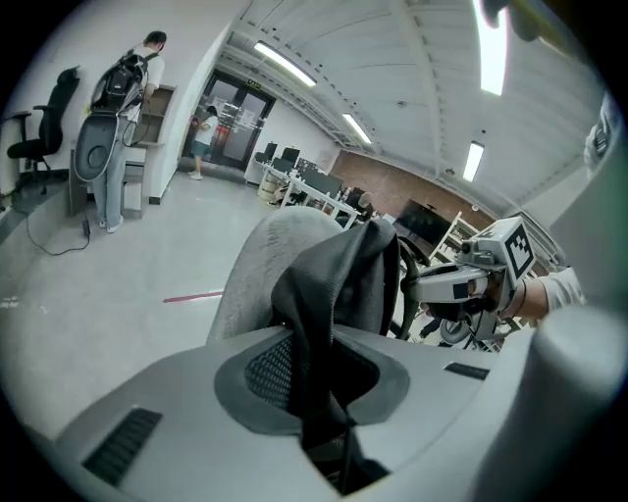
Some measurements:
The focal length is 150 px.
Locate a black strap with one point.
(x=316, y=325)
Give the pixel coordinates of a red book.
I don't see a red book.
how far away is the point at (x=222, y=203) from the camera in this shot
2.12 meters
